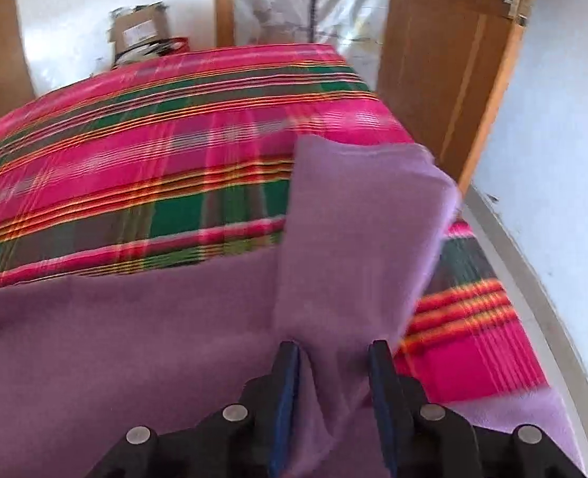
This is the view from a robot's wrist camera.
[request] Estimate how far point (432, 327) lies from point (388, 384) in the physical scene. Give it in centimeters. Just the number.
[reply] 8.3
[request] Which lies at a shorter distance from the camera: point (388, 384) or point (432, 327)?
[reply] point (388, 384)
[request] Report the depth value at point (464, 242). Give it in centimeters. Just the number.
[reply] 20.0
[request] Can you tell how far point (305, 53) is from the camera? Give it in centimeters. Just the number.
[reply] 49.6
